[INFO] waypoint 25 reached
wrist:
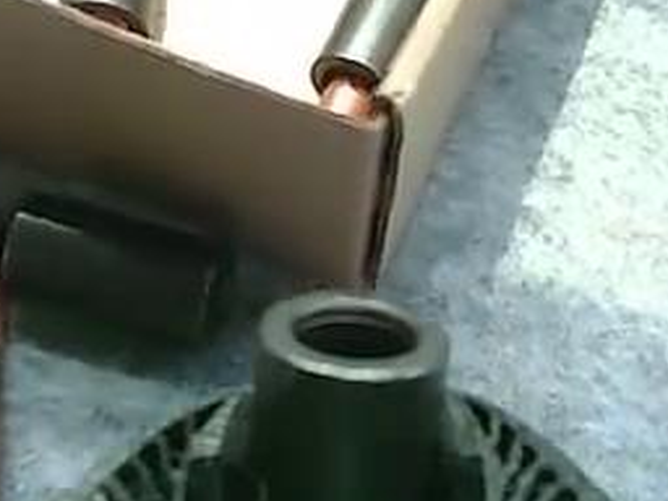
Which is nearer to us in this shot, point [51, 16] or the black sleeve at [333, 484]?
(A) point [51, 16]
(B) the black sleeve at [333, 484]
(B) the black sleeve at [333, 484]
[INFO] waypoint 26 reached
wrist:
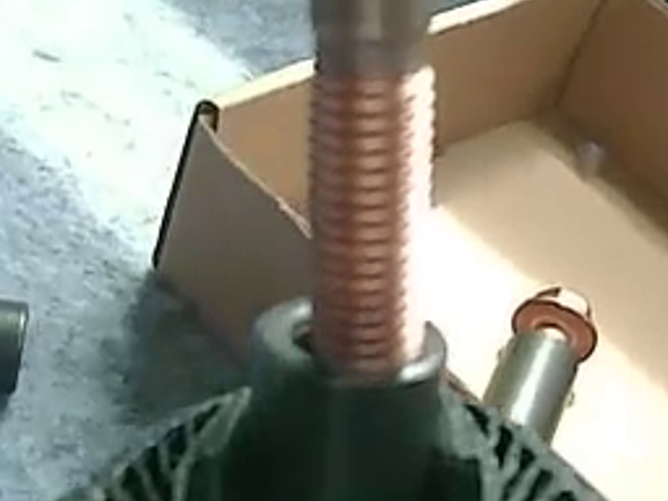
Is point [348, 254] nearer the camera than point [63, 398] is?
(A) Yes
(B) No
(A) Yes
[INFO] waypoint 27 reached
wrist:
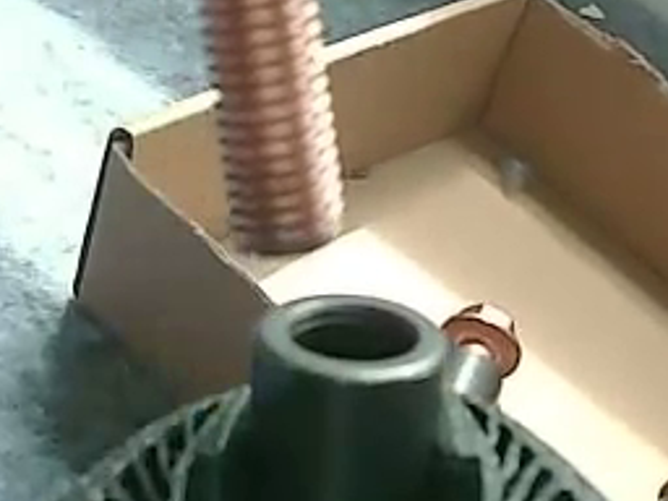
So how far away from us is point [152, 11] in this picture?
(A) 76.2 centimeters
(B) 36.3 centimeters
(B) 36.3 centimeters
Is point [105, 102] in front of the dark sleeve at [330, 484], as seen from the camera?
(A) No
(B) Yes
(A) No
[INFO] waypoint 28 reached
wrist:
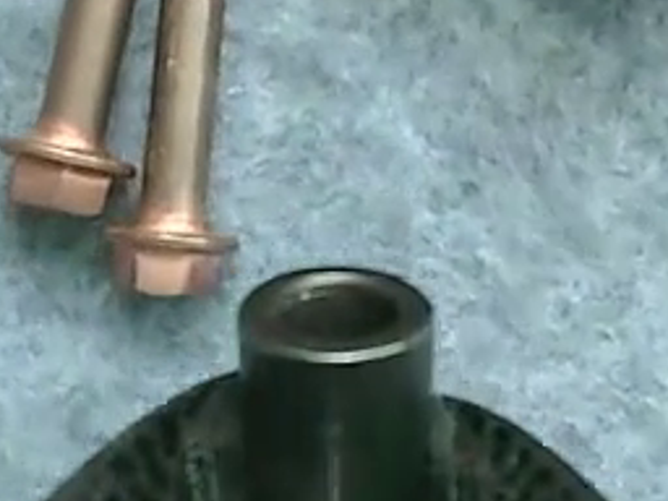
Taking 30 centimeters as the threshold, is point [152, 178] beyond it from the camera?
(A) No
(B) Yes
(A) No
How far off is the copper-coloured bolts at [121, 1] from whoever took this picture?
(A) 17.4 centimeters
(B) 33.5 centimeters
(A) 17.4 centimeters
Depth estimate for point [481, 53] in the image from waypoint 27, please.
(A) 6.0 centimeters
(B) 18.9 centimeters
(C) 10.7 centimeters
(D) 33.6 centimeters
(D) 33.6 centimeters
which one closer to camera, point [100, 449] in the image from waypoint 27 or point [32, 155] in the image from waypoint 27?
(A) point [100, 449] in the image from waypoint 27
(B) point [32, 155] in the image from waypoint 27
(A) point [100, 449] in the image from waypoint 27
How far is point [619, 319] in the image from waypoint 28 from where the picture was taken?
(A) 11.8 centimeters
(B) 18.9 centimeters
(B) 18.9 centimeters
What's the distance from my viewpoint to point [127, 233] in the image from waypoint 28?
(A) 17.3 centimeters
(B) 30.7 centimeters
(A) 17.3 centimeters
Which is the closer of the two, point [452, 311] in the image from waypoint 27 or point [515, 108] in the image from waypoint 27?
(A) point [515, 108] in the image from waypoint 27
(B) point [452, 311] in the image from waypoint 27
(B) point [452, 311] in the image from waypoint 27
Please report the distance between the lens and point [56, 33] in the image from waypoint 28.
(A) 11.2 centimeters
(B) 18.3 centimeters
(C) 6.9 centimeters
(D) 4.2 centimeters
(B) 18.3 centimeters
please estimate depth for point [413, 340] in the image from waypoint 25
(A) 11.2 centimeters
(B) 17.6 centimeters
(A) 11.2 centimeters
